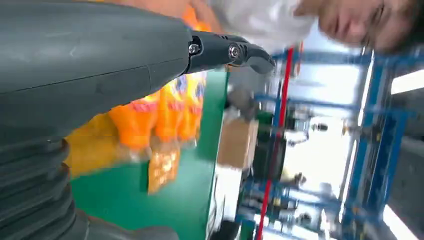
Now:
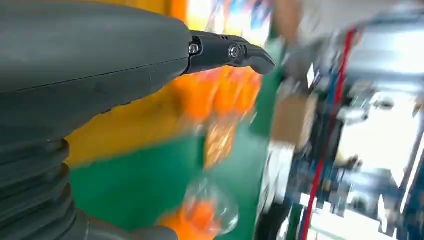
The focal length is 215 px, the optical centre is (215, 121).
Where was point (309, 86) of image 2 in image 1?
[251, 112]
